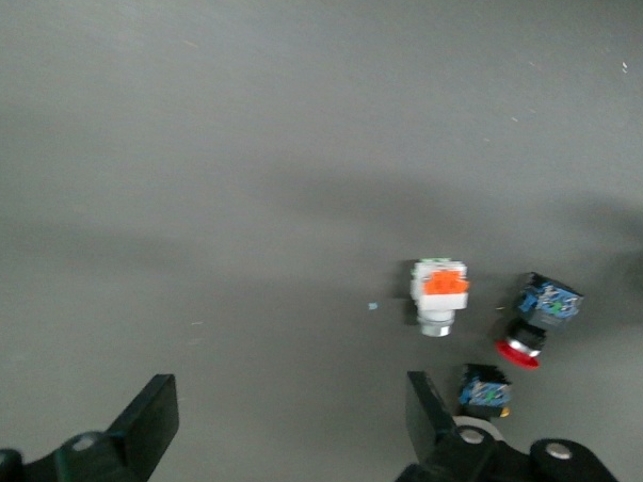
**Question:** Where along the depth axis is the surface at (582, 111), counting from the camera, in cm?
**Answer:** about 30.9 centimeters

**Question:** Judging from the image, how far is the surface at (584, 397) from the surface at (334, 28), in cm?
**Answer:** about 40.9 centimeters

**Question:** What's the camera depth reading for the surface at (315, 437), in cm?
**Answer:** about 40.7 centimeters

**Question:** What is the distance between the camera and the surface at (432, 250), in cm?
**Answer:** about 34.2 centimeters

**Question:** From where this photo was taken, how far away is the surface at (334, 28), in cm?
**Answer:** about 28.3 centimeters

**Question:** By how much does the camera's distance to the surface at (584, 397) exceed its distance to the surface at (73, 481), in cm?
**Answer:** about 31.7 centimeters

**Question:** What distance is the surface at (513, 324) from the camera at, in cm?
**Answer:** about 36.4 centimeters

